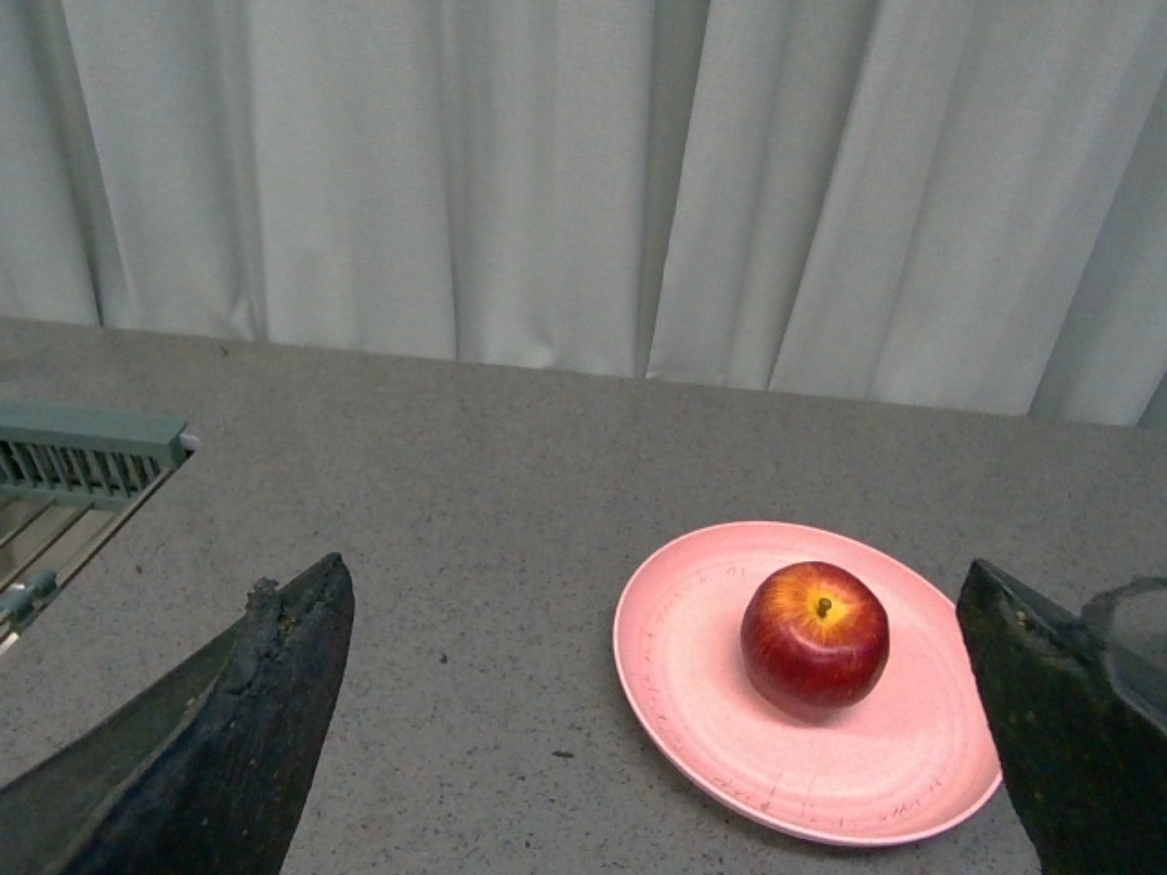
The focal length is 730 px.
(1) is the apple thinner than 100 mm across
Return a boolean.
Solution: true
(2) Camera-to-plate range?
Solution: 392 mm
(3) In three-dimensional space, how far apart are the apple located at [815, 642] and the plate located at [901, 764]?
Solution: 89 mm
